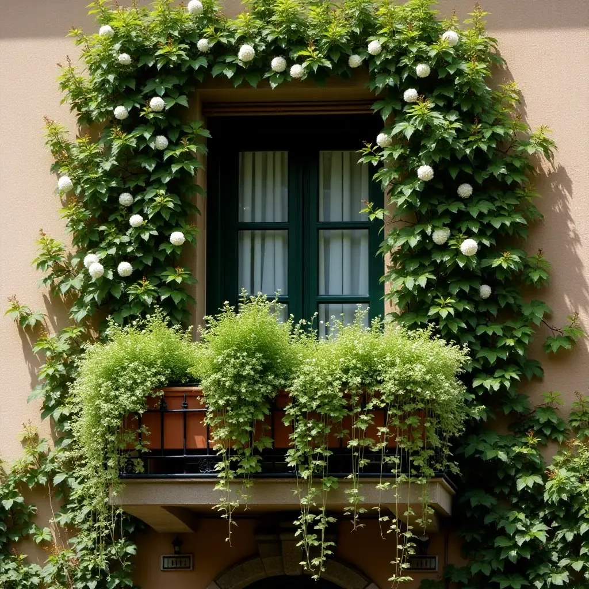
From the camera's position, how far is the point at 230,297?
53.4 ft

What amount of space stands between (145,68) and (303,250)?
184cm

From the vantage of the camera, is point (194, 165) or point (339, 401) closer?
point (339, 401)

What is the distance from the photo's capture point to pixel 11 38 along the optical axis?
16.5 metres

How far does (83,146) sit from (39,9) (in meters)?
1.44

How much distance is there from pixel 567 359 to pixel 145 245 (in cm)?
314

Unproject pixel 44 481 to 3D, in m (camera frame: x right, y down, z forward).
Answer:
(-1.75, 1.31, 14.95)

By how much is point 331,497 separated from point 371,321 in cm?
151

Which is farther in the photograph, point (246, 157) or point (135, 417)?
point (246, 157)

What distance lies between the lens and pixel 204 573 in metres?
14.9

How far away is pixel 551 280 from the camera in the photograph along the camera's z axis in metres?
15.3

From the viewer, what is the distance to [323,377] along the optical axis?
41.9 feet

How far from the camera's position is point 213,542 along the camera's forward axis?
14920 millimetres

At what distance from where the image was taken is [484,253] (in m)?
15.2

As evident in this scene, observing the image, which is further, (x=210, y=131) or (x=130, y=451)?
(x=210, y=131)

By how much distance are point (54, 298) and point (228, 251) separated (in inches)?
57.9

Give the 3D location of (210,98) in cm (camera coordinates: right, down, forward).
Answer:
(-64, -149, 1627)

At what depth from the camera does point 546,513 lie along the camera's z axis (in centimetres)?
1428

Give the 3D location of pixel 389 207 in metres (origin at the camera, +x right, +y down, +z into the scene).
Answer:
(0.70, -0.64, 15.83)

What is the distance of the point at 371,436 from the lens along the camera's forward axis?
13.0 m

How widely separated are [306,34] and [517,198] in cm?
199
